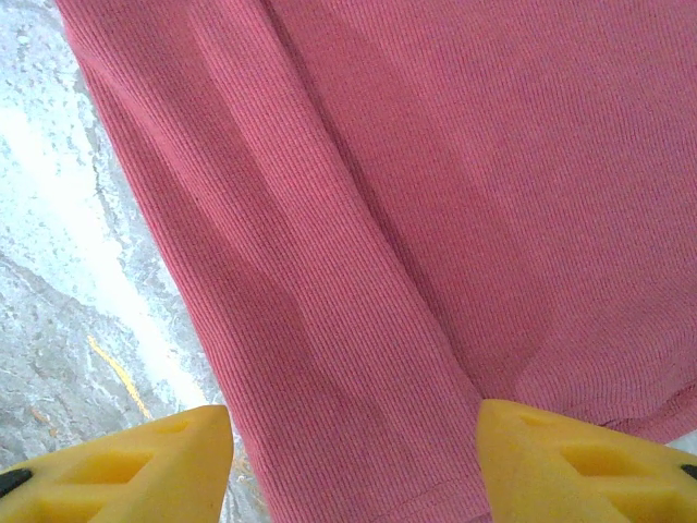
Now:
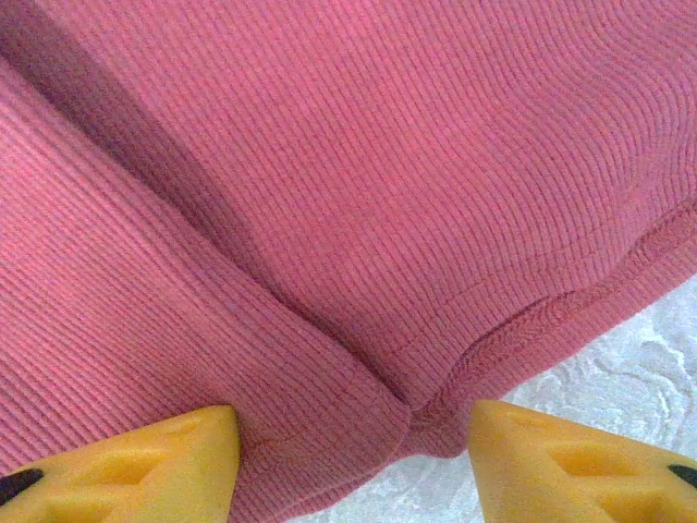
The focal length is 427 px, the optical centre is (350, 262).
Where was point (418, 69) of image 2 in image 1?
[555, 275]
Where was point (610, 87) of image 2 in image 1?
[654, 304]
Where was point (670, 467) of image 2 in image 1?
on the gripper
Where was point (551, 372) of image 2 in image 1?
hidden
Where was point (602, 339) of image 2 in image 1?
hidden
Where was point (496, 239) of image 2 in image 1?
[584, 373]
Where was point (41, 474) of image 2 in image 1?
on the gripper
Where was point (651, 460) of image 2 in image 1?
on the gripper
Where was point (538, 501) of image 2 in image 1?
on the gripper
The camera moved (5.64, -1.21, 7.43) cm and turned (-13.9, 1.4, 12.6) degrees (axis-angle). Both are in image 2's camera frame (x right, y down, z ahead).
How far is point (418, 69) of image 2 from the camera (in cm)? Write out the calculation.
Match in image 1: (555, 275)
Lens distortion: small
With the camera's turn undone = (555, 275) rotated by (13.9, -1.4, -12.6) degrees = (536, 126)
Disparity in x = 536 - 418 = 118 px
Pixels from centre = 536 - 350 = 186 px
Depth = (focal length * move right - pixels from centre * move ahead) / disparity = (427 * 5.64 - 186 * 7.43) / 118 = (2408.28 - 1381.98) / 118 = 1026.3 / 118 = 8.7 cm
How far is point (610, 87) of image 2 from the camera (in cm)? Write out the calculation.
Match in image 1: (654, 304)
Lens distortion: small
With the camera's turn undone = (654, 304) rotated by (13.9, -1.4, -12.6) degrees = (636, 134)
Disparity in y = 134 - 87 = 47 px
Pixels from centre = 134 - 262 = -128 px
Depth = (focal length * move down - pixels from centre * move ahead) / disparity = (427 * (-1.21) - (-128) * 7.43) / 47 = (-516.67 - (-951.04)) / 47 = 434.37 / 47 = 9.2 cm
